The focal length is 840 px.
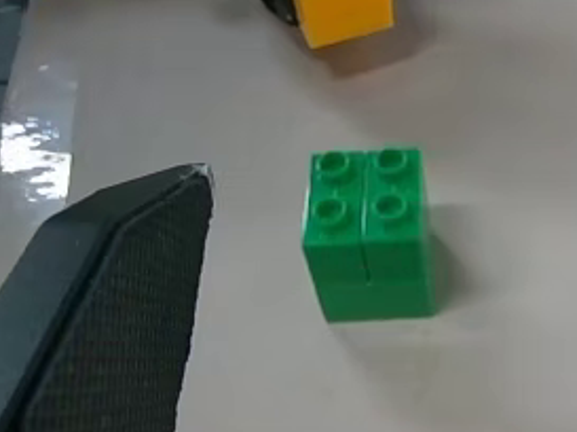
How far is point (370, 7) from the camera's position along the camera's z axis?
0.27 metres

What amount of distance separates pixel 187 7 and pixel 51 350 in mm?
292

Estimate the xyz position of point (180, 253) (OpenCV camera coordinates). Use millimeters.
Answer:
(-11, 4, 91)

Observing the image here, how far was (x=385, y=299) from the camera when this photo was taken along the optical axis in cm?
22.4

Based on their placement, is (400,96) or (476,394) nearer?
(476,394)

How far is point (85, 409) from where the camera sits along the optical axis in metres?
0.07

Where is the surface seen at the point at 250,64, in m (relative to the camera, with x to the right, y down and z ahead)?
(-0.014, -0.056, 0.311)

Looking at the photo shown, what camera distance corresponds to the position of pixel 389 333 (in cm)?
22.9

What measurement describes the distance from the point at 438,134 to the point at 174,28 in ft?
0.41

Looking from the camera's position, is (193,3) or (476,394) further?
(193,3)

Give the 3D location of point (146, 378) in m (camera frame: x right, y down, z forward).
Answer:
(-0.013, 0.015, 0.084)

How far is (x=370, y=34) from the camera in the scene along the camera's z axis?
30.8 cm

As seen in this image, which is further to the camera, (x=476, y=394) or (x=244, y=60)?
(x=244, y=60)

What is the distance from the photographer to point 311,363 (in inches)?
9.00

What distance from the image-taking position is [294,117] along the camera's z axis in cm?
28.8

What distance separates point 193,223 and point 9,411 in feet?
0.12

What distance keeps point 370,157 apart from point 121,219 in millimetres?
148

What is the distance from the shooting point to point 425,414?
21.2 cm

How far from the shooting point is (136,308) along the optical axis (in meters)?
0.08

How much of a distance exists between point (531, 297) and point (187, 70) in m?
0.16

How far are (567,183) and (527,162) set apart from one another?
15mm
